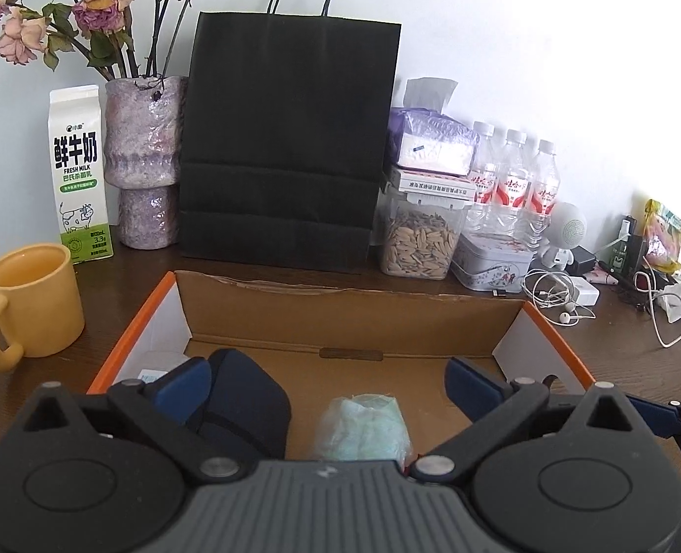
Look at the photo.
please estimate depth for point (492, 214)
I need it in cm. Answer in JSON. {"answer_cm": 53.4}
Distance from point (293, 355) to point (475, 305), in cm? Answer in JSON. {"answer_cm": 17.0}
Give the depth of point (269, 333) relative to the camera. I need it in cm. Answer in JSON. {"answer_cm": 32.1}
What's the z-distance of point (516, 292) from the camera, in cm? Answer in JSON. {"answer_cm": 49.9}
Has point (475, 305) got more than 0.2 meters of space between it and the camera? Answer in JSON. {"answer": true}
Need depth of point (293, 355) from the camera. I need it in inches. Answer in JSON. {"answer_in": 12.7}
